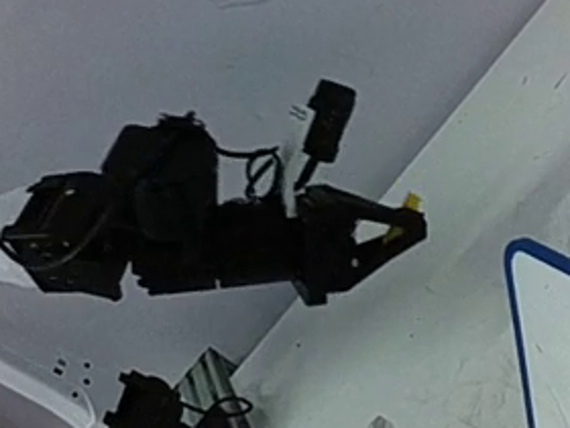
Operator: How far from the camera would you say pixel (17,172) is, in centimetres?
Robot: 78.1 centimetres.
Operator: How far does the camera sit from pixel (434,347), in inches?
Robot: 24.4 inches.
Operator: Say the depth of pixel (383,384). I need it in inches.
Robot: 25.3 inches.
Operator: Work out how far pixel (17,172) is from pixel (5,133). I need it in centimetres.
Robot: 4.7 centimetres.
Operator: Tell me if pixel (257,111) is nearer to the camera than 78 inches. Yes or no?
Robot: Yes.
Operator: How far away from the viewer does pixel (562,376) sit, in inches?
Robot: 11.9 inches.
